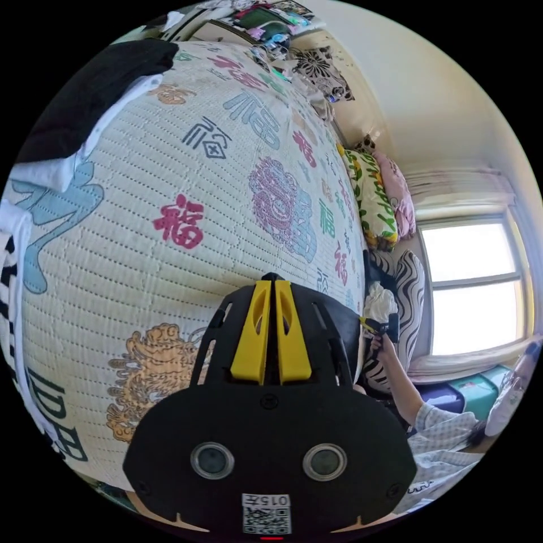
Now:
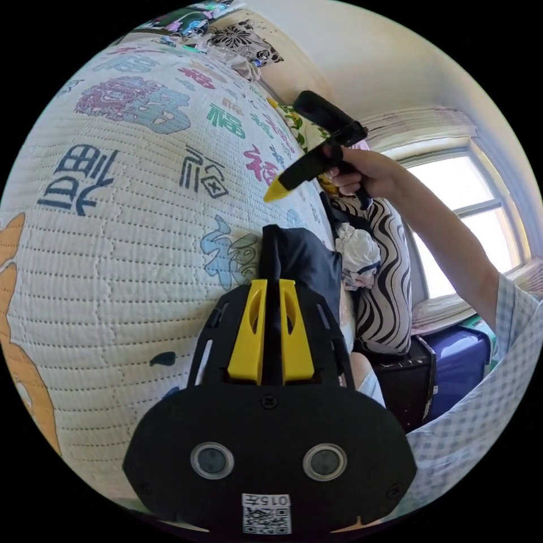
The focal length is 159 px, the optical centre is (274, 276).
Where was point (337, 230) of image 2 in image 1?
[369, 287]
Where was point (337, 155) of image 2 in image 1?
moved
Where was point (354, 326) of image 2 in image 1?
[362, 364]
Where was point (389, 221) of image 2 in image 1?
[412, 285]
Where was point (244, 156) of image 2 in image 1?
[334, 258]
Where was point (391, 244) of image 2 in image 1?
[408, 306]
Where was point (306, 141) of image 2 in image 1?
[361, 193]
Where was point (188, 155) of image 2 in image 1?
[318, 277]
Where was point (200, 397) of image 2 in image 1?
on the gripper
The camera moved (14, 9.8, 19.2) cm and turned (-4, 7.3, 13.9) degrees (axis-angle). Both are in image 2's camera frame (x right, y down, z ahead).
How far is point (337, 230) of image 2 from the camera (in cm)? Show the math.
In image 1: (369, 287)
Lens distortion: too large to triangulate
Estimated depth: about 66.7 cm
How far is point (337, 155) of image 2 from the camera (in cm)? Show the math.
In image 1: it moved, so can't triangulate
Estimated depth: about 15.6 cm
